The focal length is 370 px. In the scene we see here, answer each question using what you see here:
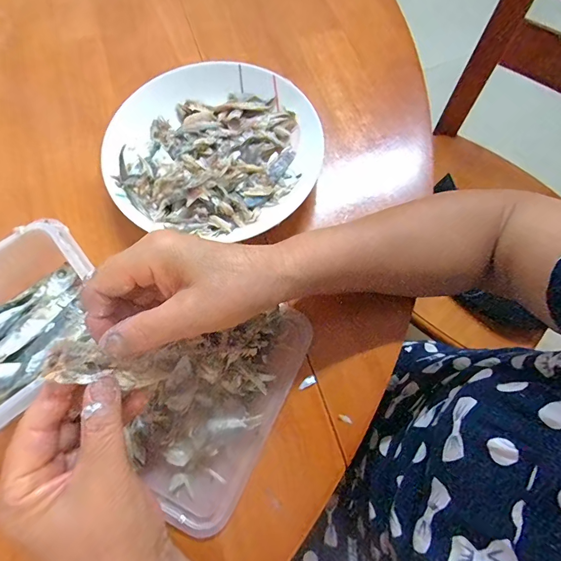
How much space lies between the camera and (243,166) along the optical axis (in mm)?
353

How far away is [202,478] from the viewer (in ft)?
0.90

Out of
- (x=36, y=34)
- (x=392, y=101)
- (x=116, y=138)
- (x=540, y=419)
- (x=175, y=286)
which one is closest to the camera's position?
(x=175, y=286)

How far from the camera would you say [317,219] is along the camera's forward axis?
355 mm

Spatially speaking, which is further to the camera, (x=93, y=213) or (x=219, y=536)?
(x=93, y=213)

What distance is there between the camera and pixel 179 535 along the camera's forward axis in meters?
0.27

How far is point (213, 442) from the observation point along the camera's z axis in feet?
0.89

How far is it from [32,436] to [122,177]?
0.748ft

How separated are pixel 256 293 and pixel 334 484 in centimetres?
17.2

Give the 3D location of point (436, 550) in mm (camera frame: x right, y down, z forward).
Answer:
(117, 202, 275)

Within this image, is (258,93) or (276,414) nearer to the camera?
(276,414)

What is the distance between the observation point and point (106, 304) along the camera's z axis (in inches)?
8.55

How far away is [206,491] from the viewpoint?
273 millimetres

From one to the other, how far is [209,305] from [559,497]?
0.766ft

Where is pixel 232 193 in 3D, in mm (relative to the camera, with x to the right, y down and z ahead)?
(-46, -83, 350)

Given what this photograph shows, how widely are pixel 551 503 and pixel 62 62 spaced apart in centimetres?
60.1

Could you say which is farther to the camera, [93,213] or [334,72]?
[334,72]

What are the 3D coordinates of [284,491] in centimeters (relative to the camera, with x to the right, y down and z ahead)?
(0.3, 16.2, 28.0)

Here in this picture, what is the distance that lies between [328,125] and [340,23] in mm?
143

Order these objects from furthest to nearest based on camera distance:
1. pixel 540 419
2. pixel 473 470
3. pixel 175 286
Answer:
pixel 473 470, pixel 540 419, pixel 175 286

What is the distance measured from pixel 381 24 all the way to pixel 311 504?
1.648ft

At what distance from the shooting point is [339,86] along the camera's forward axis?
0.41 m

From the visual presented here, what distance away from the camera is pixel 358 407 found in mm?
306
